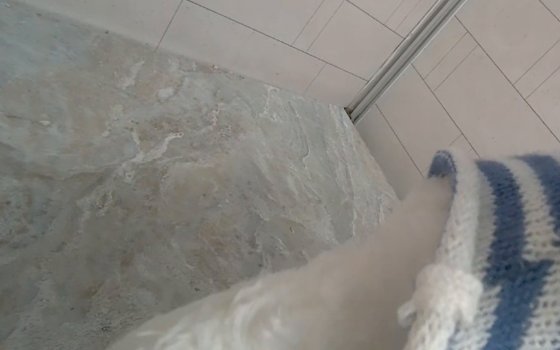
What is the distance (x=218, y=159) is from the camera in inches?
23.94

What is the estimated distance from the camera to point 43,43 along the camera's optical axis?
1.854 feet

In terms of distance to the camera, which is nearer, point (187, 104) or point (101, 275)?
point (101, 275)

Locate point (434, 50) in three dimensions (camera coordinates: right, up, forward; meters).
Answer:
(0.333, 0.252, 0.890)

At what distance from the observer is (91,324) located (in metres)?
0.389

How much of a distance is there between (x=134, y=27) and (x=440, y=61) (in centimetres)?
57.1

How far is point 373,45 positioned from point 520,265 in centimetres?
86.5

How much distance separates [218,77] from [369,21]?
314 mm

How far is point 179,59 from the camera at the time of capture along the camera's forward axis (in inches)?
27.68

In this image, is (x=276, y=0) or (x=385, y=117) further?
(x=385, y=117)

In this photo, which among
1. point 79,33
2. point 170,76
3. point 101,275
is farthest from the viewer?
point 170,76

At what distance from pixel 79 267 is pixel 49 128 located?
0.149 m

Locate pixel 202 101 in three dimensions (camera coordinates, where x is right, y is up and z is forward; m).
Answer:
(-0.102, 0.099, 0.672)

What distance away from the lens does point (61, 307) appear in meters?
0.386

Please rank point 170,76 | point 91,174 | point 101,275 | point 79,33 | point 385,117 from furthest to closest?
point 385,117, point 170,76, point 79,33, point 91,174, point 101,275

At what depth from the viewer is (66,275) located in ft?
1.327

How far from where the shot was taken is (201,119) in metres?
0.642

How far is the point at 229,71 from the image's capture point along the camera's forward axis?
2.524 ft

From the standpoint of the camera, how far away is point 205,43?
0.750 meters

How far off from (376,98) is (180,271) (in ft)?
2.148

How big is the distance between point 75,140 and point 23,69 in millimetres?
92

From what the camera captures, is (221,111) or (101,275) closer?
(101,275)

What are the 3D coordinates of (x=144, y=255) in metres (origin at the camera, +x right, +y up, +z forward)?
(-0.121, -0.071, 0.455)
